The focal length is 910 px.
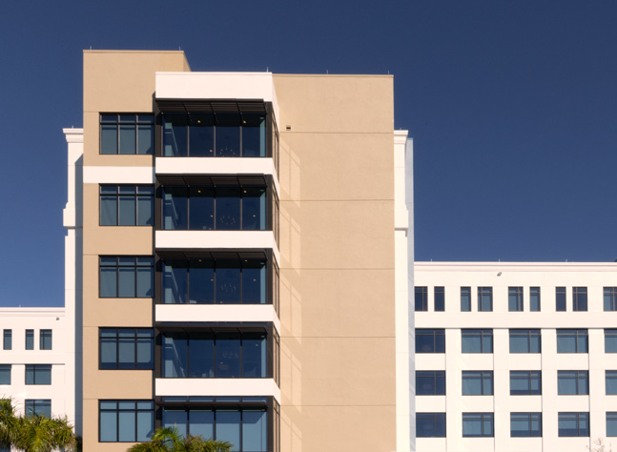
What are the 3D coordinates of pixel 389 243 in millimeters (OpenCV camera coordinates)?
(3892, 858, 44364)

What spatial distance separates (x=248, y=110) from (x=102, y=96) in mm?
6955

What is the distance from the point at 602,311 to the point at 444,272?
11963 mm

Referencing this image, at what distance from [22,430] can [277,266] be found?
45.2 feet

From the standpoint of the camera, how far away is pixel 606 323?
6898 centimetres

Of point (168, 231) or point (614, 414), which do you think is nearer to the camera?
point (168, 231)

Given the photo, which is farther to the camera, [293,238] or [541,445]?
[541,445]

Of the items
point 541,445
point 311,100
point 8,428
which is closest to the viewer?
point 8,428

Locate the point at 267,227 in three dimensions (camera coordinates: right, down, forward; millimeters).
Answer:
(-1876, 67, 41477)

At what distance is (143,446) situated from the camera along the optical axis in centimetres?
3606

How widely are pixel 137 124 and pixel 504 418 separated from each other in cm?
3878

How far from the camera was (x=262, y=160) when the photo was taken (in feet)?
137

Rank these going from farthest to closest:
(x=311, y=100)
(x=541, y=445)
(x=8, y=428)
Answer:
(x=541, y=445) > (x=311, y=100) > (x=8, y=428)

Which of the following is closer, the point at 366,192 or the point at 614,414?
the point at 366,192

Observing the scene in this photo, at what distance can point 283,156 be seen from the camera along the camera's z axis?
4516 cm

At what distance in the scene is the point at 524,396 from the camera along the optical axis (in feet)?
224

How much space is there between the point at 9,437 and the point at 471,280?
4019cm

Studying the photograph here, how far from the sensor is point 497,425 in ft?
222

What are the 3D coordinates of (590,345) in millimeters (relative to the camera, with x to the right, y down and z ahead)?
(20968, 8929, 68991)

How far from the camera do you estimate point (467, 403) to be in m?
68.2

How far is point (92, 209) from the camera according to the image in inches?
1654

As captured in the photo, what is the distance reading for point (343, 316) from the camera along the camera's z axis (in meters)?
43.9

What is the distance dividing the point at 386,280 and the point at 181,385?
438 inches
